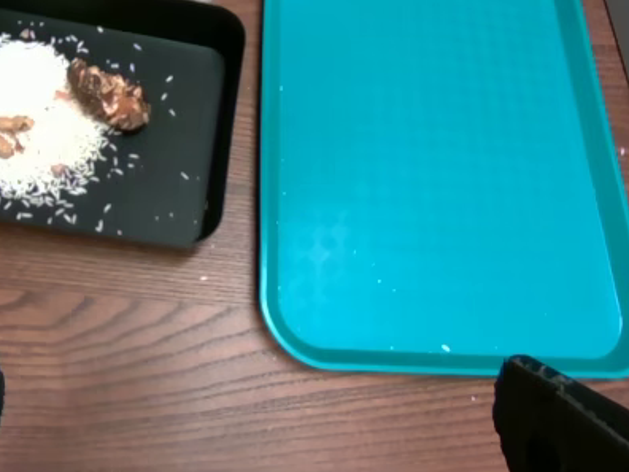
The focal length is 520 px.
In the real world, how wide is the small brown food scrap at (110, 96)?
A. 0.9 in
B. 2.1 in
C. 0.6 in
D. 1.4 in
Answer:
D.
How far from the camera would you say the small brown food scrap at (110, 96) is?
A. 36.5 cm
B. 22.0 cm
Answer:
A.
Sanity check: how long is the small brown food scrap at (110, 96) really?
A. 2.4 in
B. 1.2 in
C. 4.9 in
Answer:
A.
